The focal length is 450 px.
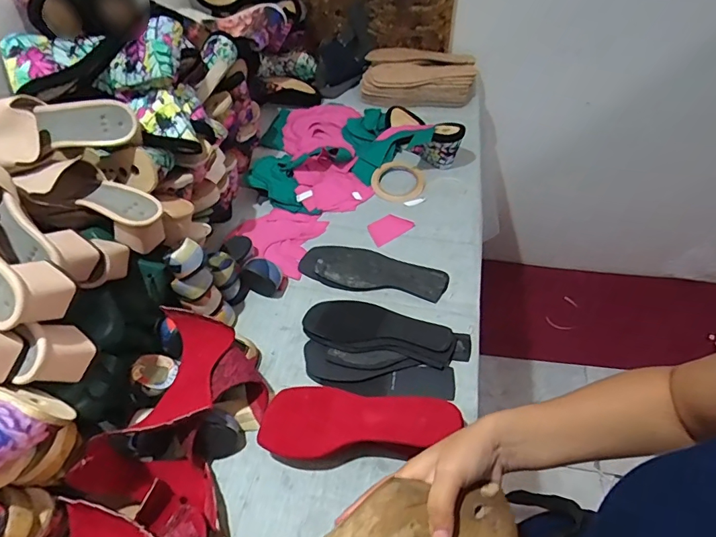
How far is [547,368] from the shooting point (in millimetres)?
1410

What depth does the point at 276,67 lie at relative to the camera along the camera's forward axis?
3.540ft

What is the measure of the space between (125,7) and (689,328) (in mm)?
1984

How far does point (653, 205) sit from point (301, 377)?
1.519 meters

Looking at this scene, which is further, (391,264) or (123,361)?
(391,264)

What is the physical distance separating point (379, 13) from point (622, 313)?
141.6cm

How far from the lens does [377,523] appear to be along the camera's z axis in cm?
34.5

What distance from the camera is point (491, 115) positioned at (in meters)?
1.268

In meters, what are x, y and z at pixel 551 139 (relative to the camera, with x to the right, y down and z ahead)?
(0.596, -0.397, 1.387)

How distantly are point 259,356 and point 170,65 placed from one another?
0.446 metres

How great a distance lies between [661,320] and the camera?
171.0cm

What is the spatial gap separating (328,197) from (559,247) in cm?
117.0

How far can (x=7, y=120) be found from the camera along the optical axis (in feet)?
1.807

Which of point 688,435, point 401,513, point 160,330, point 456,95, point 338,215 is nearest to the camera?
point 401,513

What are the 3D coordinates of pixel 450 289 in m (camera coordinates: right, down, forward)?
(0.147, 0.034, 0.714)

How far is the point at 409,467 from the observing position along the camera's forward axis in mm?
380

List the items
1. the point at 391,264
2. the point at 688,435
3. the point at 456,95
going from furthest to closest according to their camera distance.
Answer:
the point at 456,95 > the point at 391,264 > the point at 688,435

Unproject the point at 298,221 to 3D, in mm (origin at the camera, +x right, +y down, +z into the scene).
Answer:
(-109, -87, 824)

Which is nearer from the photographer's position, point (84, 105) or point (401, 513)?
point (401, 513)

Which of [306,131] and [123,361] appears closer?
[123,361]

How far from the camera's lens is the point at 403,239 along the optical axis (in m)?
0.791

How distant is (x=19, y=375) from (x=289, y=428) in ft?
0.915

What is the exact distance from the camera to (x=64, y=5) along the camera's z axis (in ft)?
2.050
